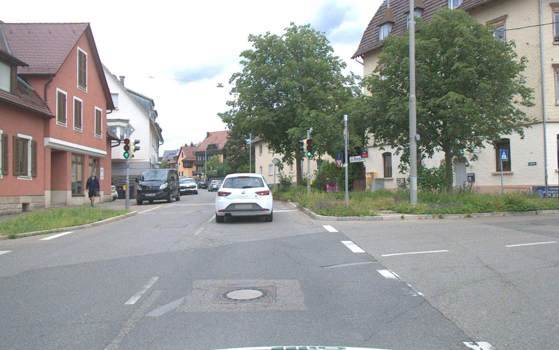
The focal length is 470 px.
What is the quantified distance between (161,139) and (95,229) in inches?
1591

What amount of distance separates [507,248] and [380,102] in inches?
474

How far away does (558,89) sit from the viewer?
87.2 feet

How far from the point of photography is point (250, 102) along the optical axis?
96.7ft

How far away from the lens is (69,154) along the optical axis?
80.0ft

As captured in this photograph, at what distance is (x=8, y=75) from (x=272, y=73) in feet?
46.8

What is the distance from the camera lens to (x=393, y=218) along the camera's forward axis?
14650mm

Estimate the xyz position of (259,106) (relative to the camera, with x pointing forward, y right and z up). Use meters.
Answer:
(29.45, -1.52, 3.94)

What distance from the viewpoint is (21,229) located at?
40.9 ft

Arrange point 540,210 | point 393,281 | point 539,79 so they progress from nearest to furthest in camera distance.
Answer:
point 393,281, point 540,210, point 539,79

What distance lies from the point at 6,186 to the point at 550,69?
27717mm

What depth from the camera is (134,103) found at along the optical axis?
41.2 meters

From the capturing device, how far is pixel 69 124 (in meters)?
24.0

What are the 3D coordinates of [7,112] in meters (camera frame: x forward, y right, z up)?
(18.91, -11.12, 2.29)

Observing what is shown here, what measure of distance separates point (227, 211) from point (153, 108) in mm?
36723

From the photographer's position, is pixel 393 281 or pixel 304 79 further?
pixel 304 79

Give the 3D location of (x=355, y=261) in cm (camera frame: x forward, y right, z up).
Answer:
(782, 119, -142)

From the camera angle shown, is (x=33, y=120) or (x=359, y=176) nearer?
(x=33, y=120)

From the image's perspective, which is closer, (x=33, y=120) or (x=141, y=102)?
(x=33, y=120)

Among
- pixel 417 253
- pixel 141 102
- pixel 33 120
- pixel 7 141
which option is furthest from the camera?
pixel 141 102

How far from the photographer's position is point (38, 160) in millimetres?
21274

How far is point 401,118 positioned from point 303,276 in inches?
565

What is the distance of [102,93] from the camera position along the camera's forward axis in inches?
1127
